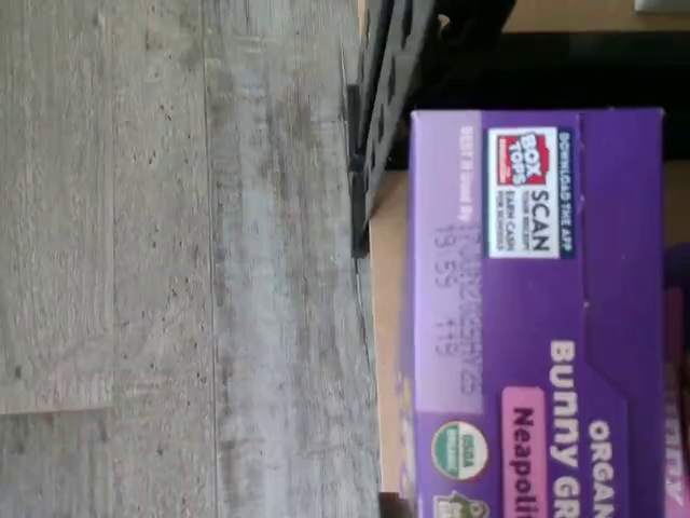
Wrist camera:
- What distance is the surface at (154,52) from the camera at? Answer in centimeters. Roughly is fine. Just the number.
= 41
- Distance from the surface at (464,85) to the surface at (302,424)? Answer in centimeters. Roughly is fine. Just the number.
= 22
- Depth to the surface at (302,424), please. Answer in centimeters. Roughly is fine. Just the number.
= 38
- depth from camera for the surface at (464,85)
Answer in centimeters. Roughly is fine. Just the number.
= 25
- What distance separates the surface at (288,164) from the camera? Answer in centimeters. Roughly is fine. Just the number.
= 40
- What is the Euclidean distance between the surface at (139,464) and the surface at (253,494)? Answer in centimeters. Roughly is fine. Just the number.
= 7
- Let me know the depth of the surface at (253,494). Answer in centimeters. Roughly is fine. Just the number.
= 37
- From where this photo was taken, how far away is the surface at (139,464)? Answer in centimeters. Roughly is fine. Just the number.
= 37
